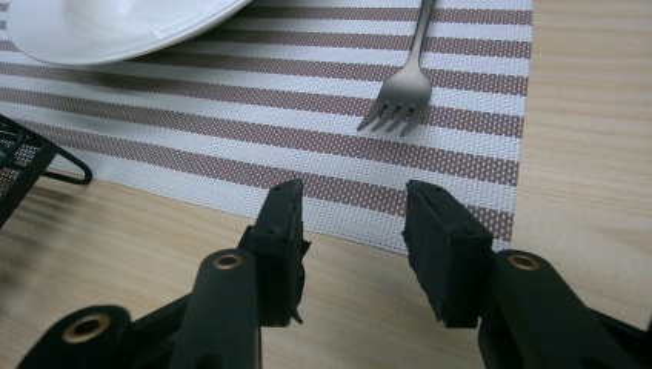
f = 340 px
Tell me the distance from the viewpoint to the silver metal fork at (403, 93).
[A] 23.3 inches [B] 45.4 inches [C] 11.9 inches [D] 6.1 inches
Answer: [D]
Tell me the distance from the viewpoint to pixel (142, 223).
[A] 1.3 inches [B] 2.8 inches [C] 6.1 inches
Answer: [C]
what depth is pixel (297, 66) at
[A] 7.2 inches [B] 14.0 inches
Answer: [A]
How far away from the viewer does pixel (442, 319) sit?
[A] 1.8 inches [B] 5.0 inches [C] 3.0 inches [D] 8.4 inches
Answer: [C]
What's farther from the viewpoint: pixel (506, 108) or pixel (149, 139)?
[A] pixel (506, 108) [B] pixel (149, 139)
Answer: [B]
What's the z-distance of pixel (363, 300) from the camera?
[A] 9.9 inches [B] 4.7 inches [C] 1.1 inches [D] 2.3 inches
Answer: [B]
Pixel (120, 48) is how far from the camera?
[A] 1.7 inches [B] 13.1 inches [C] 3.4 inches [D] 6.7 inches
Answer: [D]
